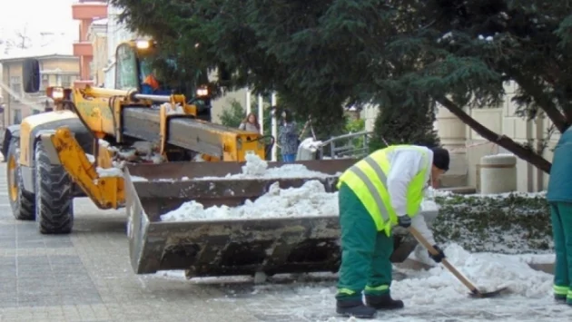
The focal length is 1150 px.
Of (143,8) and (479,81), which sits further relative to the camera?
(143,8)

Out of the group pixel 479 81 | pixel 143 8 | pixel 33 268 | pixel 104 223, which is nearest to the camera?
pixel 479 81

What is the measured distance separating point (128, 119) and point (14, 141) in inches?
170

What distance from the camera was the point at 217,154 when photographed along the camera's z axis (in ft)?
33.8

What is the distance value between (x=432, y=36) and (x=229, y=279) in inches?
105

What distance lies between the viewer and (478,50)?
921 cm

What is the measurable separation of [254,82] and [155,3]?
126 cm

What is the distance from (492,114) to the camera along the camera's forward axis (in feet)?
66.4

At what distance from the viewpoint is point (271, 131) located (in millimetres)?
28297

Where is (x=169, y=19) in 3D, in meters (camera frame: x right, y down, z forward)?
(-1.17, -1.42, 11.49)

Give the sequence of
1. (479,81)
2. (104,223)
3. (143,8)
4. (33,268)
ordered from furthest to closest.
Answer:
1. (104,223)
2. (143,8)
3. (33,268)
4. (479,81)

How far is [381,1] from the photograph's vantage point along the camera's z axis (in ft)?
30.4

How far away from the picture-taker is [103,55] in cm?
5844

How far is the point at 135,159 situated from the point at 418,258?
4865 mm

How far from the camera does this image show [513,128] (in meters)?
19.1

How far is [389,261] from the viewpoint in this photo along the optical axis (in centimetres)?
834

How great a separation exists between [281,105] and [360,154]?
917 centimetres

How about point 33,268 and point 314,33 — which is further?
point 33,268

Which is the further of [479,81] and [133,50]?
[133,50]

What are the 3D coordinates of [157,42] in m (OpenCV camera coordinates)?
(-1.52, -1.40, 13.57)

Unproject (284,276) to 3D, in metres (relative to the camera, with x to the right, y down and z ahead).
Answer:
(-0.01, 0.99, 9.89)

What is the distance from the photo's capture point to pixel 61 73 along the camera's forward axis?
2899 inches

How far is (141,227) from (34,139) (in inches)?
251
